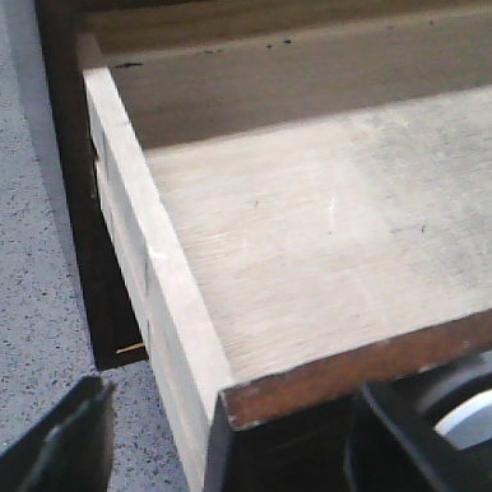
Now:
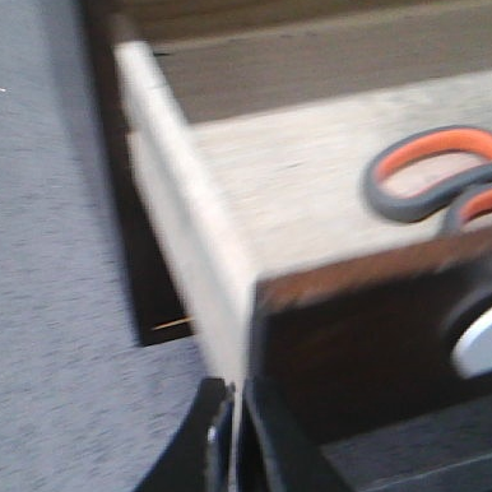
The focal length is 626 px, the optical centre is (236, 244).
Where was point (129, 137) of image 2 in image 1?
[92, 164]
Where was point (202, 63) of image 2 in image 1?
[171, 75]
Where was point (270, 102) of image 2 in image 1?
[243, 122]
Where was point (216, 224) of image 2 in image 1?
[181, 296]
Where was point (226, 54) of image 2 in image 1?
[197, 66]
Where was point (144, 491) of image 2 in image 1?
on the gripper
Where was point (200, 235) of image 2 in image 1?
[164, 306]
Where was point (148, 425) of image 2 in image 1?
hidden
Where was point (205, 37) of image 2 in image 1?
[176, 47]
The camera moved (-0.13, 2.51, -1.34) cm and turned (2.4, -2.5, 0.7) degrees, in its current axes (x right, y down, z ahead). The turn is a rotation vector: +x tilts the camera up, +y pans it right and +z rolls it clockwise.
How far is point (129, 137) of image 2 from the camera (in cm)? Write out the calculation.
Match in image 1: (92, 164)
Lens distortion: small
Corrected for the turn = (92, 164) rotated by (-2.4, 2.5, -0.7) degrees = (120, 193)
Shift in y = 193 − 137 = 56 px
Pixels from centre = 193 − 244 = -51 px
Depth = (focal length × move down − pixels from centre × move ahead) ÷ shift = (626 × 2.51 − (-51) × (-1.34)) ÷ 56 = (1571.26 − 68.34) ÷ 56 = 1502.92 ÷ 56 = 26.8 cm
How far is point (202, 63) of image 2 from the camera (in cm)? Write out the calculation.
Match in image 1: (171, 75)
Lens distortion: small
Corrected for the turn = (171, 75) rotated by (-2.4, 2.5, -0.7) degrees = (197, 104)
Shift in y = 104 − 63 = 41 px
Pixels from centre = 104 − 244 = -140 px
Depth = (focal length × move down − pixels from centre × move ahead) ÷ shift = (626 × 2.51 − (-140) × (-1.34)) ÷ 41 = (1571.26 − 187.6) ÷ 41 = 1383.66 ÷ 41 = 33.7 cm
